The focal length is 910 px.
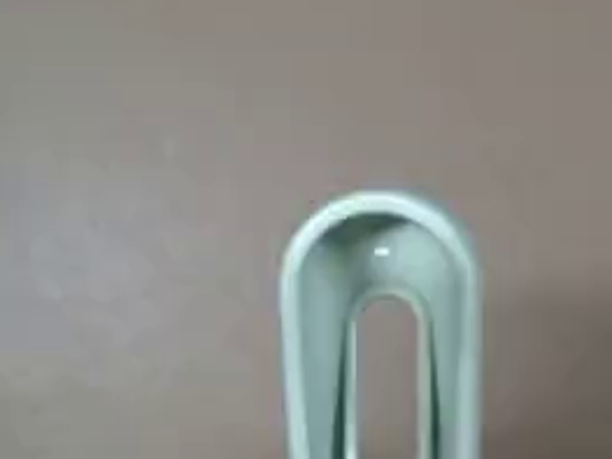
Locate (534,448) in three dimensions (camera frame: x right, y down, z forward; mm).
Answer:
(81, 78, 314)

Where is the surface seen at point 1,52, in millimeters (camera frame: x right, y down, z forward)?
(-110, -64, 351)

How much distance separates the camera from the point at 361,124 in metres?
0.332

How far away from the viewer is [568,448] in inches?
12.29

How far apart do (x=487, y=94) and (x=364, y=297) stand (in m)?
0.190

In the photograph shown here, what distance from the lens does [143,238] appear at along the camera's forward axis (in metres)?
0.338

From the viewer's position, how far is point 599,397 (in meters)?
0.312

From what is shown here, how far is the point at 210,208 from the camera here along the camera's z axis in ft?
1.103

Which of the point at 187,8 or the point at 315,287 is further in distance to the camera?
the point at 187,8

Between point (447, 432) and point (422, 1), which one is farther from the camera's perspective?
point (422, 1)

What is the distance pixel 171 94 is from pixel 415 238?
211 mm

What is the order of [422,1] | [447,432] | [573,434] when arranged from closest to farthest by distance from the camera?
[447,432], [573,434], [422,1]

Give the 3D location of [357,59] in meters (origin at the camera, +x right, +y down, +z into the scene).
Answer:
(0.019, -0.062, 0.335)

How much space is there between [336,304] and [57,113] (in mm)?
224

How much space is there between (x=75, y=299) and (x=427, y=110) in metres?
0.144

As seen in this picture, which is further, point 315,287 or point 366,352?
point 366,352

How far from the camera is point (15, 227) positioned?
34.4 cm

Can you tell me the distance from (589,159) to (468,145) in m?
0.045

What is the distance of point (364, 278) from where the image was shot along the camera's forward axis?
15.4 cm

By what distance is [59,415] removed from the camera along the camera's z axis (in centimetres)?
33.6

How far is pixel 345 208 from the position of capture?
141 millimetres

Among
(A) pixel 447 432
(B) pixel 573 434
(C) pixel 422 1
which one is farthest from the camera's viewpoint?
(C) pixel 422 1

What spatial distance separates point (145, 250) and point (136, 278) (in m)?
0.011
